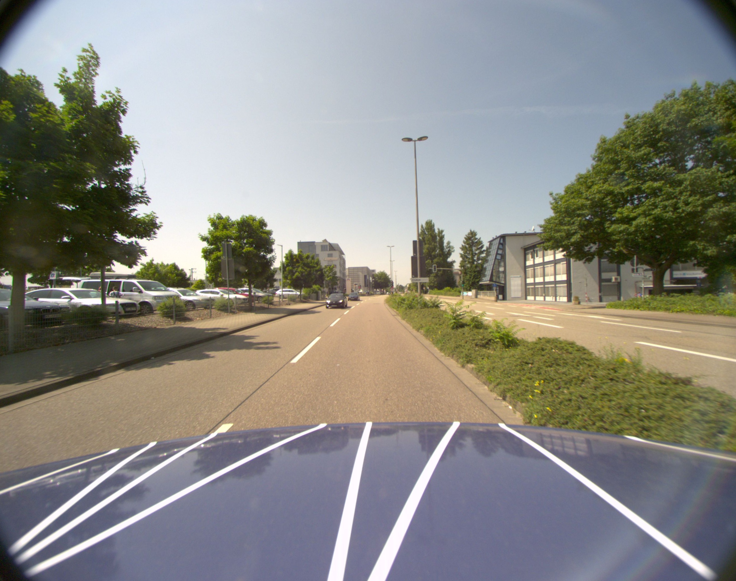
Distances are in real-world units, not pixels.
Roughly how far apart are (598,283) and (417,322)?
43179 millimetres

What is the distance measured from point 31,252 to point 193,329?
5010 mm

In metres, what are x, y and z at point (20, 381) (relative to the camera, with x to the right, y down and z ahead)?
(-6.37, 1.62, 4.72)

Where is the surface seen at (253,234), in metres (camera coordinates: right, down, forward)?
(-8.15, -4.13, 18.23)

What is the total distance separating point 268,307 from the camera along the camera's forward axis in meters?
21.8

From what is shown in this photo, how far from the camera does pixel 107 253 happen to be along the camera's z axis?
27.0 ft

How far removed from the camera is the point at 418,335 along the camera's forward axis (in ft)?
30.6

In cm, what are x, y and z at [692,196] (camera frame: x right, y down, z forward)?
(2089, -628, 1674)

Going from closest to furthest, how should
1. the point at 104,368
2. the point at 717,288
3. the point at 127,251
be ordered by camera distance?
the point at 104,368
the point at 127,251
the point at 717,288

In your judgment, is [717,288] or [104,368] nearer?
[104,368]

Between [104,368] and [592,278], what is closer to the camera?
[104,368]

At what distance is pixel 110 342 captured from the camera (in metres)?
8.03

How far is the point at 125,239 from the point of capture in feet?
32.2

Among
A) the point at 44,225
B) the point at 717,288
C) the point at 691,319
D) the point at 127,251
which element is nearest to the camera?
the point at 44,225

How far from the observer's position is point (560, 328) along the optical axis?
10664mm

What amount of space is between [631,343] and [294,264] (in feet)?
98.1

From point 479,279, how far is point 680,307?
53830 millimetres

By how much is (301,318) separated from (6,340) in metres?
10.7

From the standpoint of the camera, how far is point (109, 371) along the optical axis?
17.6 ft

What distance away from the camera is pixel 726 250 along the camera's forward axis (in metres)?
17.9

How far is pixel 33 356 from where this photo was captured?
20.9ft

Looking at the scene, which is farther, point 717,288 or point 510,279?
point 510,279

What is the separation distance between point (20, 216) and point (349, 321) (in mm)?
11188
